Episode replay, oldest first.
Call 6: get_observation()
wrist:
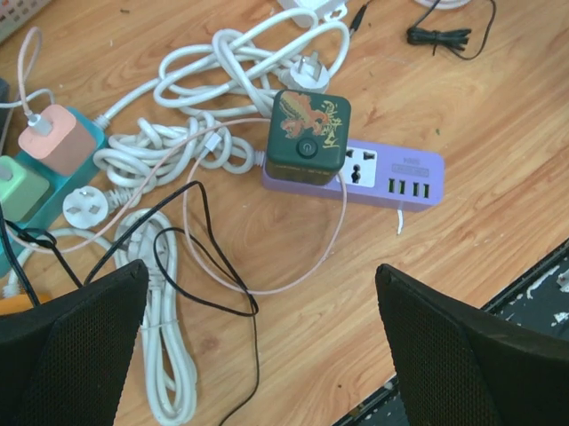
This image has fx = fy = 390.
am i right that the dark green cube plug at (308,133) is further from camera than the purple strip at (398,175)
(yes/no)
No.

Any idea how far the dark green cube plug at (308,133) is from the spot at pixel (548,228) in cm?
26.8 cm.

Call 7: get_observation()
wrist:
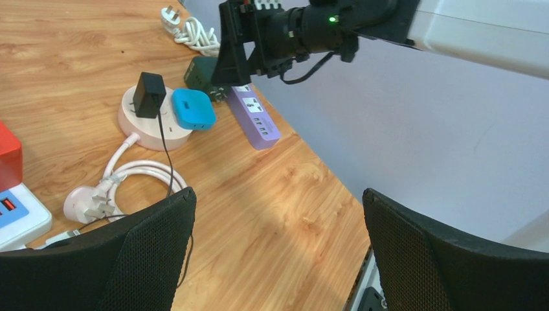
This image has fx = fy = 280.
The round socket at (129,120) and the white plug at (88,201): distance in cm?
12.1 cm.

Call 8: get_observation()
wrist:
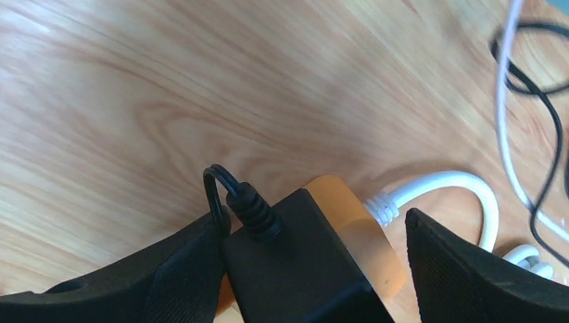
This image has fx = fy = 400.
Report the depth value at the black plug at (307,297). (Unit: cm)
9.5 cm.

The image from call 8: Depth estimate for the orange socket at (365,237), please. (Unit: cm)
12.8 cm.

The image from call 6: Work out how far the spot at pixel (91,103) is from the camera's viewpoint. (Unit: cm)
35.4 cm.

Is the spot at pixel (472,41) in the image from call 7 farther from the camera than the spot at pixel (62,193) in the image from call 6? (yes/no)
No.

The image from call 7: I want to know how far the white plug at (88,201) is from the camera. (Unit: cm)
27.3 cm.

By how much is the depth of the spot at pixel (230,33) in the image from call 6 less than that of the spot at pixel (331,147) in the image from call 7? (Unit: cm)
30.0 cm.

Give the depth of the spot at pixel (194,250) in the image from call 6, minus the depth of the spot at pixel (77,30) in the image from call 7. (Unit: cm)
-8.7 cm.

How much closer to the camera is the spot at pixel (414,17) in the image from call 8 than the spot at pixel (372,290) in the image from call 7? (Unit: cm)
31.8 cm.

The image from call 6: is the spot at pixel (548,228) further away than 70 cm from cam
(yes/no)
No.

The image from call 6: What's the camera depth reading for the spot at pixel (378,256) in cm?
35.8 cm.

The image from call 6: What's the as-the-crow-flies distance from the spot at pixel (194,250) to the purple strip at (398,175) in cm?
19.1 cm.

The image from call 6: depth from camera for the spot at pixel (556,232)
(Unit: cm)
38.1 cm.

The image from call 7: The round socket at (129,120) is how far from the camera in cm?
35.4 cm.

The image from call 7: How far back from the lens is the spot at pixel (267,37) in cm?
34.8 cm.

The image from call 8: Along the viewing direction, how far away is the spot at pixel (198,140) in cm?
13.8 cm.

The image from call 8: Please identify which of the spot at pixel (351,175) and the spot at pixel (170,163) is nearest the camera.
The spot at pixel (170,163).

